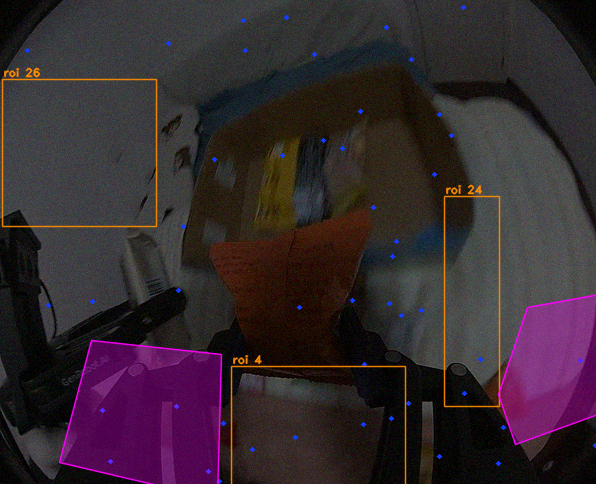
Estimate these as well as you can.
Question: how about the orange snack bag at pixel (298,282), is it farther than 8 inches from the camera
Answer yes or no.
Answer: No

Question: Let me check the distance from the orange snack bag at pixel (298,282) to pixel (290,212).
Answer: 10 inches

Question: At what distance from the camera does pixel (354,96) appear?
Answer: 11 inches

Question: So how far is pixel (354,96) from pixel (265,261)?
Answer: 12 inches

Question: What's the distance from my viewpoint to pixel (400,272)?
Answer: 10 inches

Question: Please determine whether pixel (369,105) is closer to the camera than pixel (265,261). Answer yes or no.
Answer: No

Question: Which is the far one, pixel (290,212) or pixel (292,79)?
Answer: Pixel (292,79)

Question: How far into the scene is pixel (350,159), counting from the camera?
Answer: 11 inches

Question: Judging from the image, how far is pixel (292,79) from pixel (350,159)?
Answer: 43 inches

